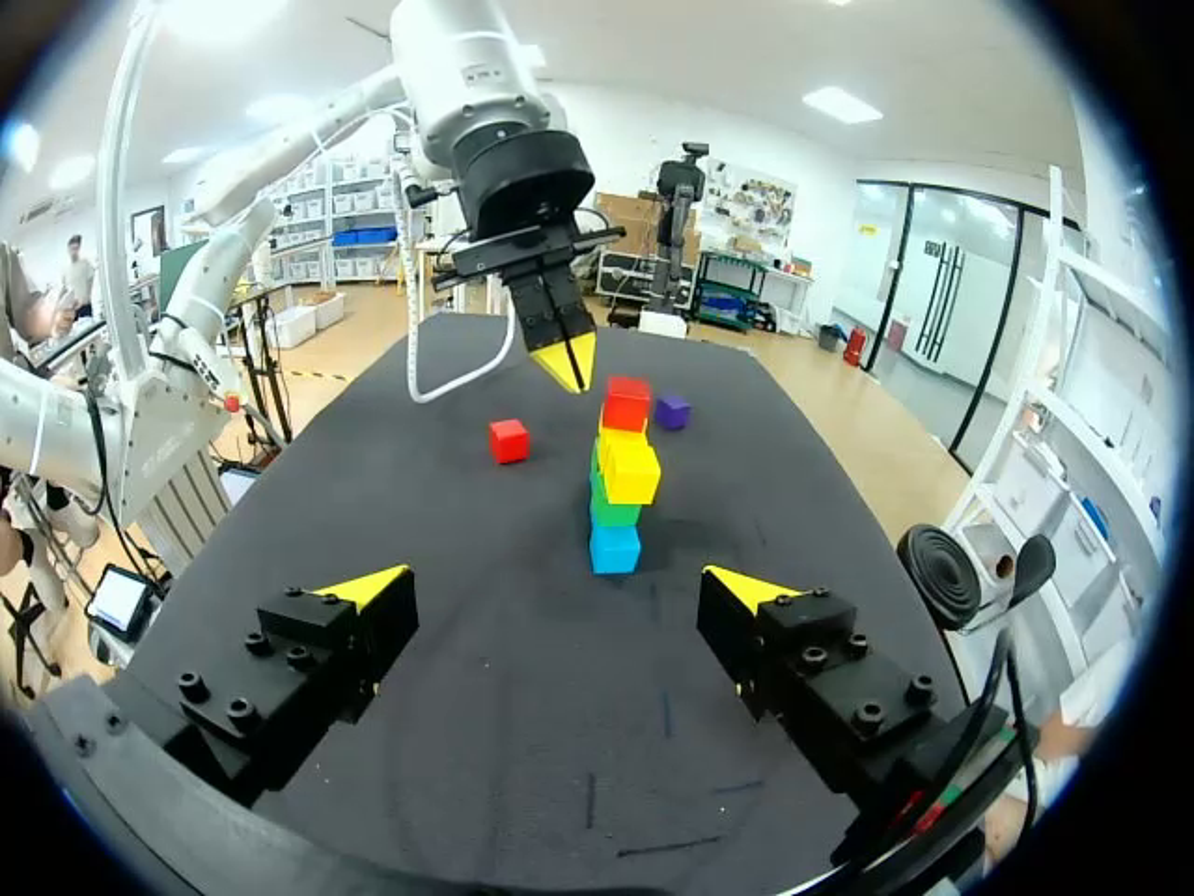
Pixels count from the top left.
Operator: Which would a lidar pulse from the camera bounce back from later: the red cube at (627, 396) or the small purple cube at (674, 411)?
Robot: the small purple cube
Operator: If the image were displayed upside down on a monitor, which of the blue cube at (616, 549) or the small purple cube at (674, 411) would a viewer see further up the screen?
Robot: the blue cube
